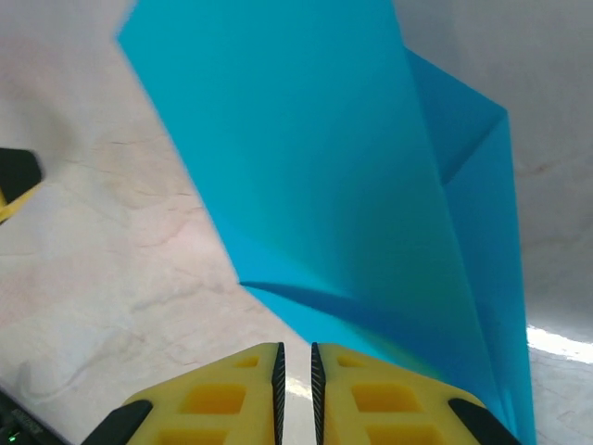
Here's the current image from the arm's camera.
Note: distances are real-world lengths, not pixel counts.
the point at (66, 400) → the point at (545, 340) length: 33.3 cm.
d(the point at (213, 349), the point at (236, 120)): 10.9 cm.
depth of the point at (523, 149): 8.9 cm.
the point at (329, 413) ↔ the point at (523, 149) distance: 7.7 cm.
